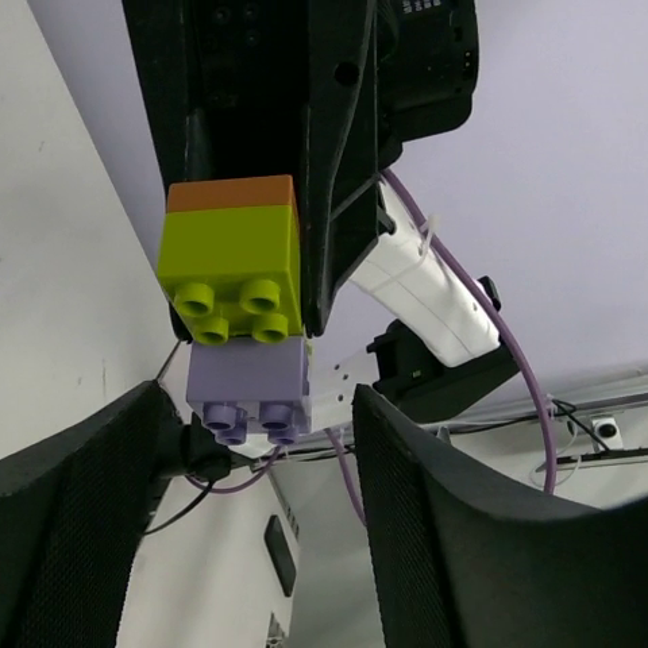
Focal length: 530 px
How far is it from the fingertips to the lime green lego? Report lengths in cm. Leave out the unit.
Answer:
4.3
